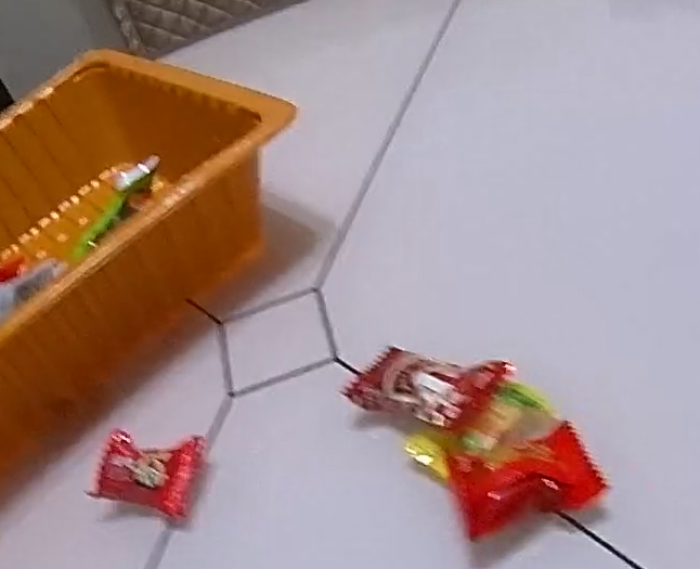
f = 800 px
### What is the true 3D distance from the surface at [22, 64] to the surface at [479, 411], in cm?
I get 141.9 centimeters.

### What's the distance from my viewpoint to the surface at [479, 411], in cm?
Estimated at 26.1 centimeters.

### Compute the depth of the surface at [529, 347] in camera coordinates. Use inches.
11.7 inches.

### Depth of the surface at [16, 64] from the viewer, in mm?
Estimated at 1419 millimeters.

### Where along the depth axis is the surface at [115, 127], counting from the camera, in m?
Estimated at 0.480 meters.

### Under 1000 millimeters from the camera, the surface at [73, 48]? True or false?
false

